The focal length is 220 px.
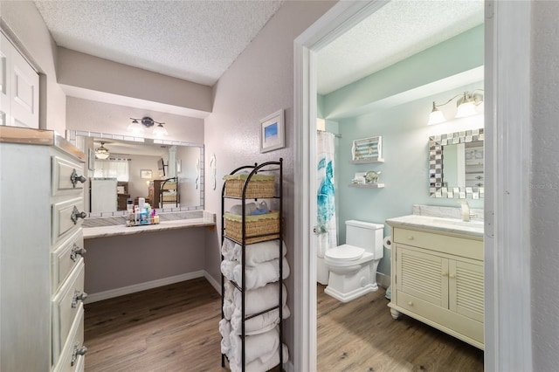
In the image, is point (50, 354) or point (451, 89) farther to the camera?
point (451, 89)

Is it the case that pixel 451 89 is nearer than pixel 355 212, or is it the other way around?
pixel 451 89

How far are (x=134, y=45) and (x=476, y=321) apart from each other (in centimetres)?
351

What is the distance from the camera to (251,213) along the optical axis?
4.79ft

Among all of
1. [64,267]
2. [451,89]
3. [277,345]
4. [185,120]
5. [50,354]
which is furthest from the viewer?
[185,120]

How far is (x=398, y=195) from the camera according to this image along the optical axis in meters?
2.53

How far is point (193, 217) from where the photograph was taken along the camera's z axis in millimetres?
2975

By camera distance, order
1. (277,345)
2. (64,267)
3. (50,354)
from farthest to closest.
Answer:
1. (277,345)
2. (64,267)
3. (50,354)

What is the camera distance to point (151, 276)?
2.69 m

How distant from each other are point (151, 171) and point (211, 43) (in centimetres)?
171

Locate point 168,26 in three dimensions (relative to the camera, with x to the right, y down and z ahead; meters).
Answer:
(-0.89, -1.27, 1.76)

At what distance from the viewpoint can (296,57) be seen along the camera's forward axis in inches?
54.9

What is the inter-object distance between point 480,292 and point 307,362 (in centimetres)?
127

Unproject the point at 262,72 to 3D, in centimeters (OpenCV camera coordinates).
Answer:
(-14, -91, 176)

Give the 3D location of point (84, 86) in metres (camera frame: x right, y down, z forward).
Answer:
(-1.87, -0.95, 2.10)

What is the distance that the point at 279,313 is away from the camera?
4.73 feet

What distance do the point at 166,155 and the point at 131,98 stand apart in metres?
0.76

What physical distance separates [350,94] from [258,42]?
54.4 inches

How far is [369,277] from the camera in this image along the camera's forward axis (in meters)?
2.54

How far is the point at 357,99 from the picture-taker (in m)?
2.63

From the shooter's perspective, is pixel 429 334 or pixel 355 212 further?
pixel 355 212

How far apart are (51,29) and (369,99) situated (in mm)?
2975

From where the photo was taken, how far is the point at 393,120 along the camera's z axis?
2.59 metres
